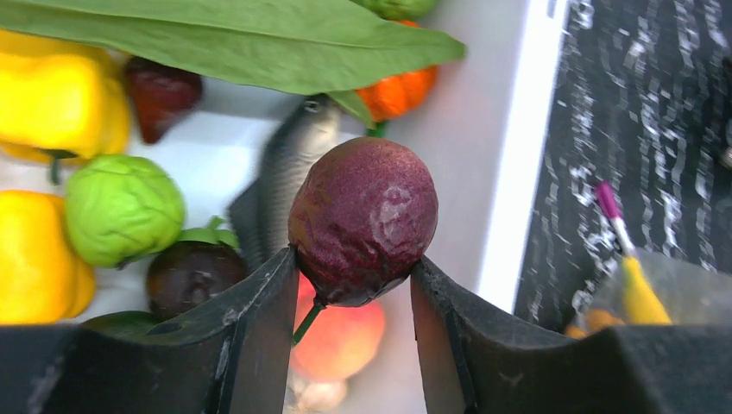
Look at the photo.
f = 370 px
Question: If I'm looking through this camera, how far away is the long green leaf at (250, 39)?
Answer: 218 millimeters.

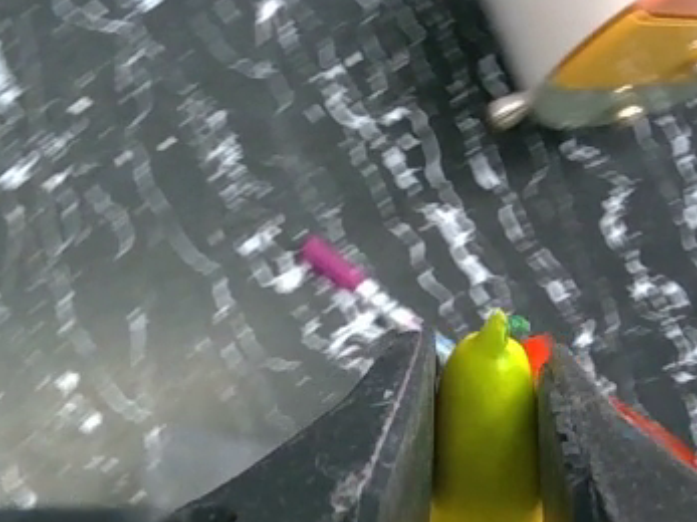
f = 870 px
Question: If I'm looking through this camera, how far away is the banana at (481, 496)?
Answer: 128 millimeters.

